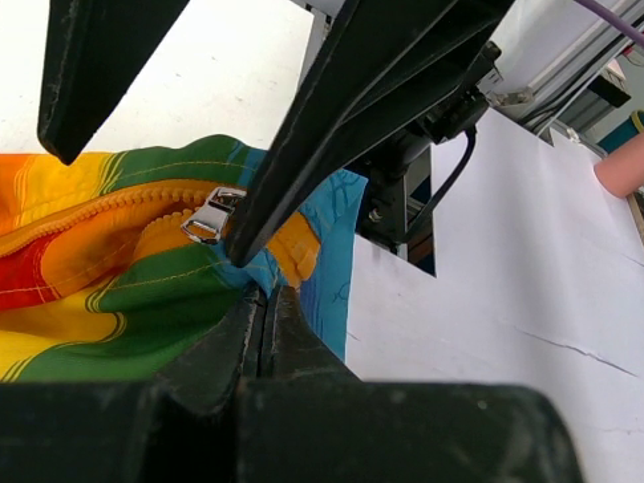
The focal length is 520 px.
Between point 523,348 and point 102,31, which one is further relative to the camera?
point 523,348

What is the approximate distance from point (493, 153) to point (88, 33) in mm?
630

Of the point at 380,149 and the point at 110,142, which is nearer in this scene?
the point at 110,142

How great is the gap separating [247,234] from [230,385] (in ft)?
0.118

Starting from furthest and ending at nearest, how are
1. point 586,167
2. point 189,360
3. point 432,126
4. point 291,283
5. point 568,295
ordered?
point 586,167, point 568,295, point 432,126, point 291,283, point 189,360

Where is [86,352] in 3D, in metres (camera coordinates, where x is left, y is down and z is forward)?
(0.068, 0.032, 0.147)

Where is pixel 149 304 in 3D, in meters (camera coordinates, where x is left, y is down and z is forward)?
(0.050, 0.018, 0.148)

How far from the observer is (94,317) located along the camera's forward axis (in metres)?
0.160

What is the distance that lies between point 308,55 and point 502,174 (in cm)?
27.9

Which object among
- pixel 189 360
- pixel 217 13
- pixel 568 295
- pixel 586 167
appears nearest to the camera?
pixel 189 360

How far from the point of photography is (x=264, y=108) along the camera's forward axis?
0.472 m

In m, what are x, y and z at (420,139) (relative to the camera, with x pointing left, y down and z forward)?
(-0.086, -0.089, 0.463)

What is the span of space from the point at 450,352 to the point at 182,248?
13.07 inches

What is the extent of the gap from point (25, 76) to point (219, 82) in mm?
161

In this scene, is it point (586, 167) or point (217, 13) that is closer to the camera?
point (217, 13)

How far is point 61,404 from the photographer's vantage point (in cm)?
3.3

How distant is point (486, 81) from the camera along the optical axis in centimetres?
41.1

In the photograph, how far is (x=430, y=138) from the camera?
0.461 m

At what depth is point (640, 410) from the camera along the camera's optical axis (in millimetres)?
540

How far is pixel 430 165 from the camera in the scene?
1.890 feet

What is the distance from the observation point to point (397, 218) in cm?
47.5

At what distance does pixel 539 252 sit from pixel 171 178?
53.5cm

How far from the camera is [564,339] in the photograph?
536mm
